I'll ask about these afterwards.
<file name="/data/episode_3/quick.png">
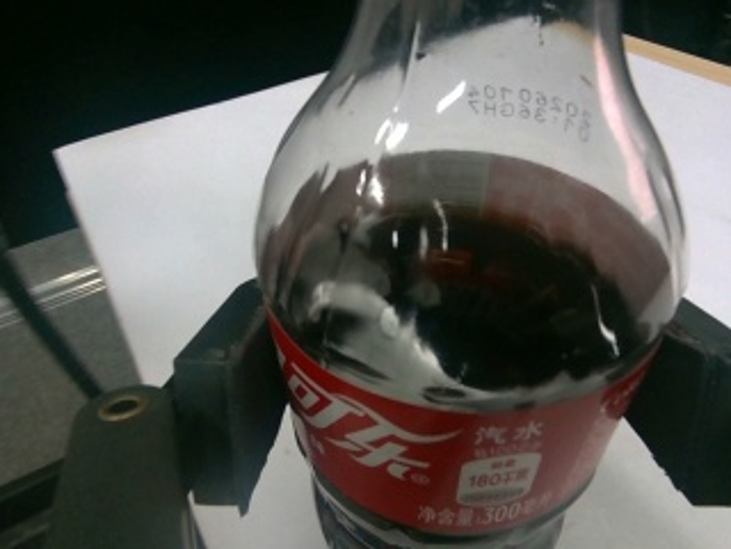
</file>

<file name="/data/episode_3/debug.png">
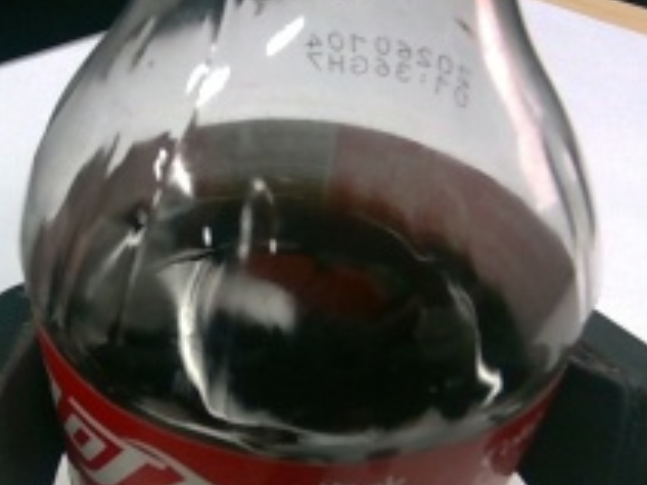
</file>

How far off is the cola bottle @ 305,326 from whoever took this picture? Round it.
6 cm

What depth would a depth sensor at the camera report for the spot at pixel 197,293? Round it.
6 cm

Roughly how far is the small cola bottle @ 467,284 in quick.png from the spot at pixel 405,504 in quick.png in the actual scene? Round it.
4 cm

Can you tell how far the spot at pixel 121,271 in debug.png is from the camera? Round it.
6 cm

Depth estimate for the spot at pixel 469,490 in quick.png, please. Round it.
7 cm

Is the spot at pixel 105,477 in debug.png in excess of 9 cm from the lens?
no

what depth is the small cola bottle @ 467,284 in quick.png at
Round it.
6 cm

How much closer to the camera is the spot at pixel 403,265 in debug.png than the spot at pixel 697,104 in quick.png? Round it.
32 cm

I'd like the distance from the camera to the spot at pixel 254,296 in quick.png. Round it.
9 cm

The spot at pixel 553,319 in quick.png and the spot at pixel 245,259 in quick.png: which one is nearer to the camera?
the spot at pixel 553,319 in quick.png

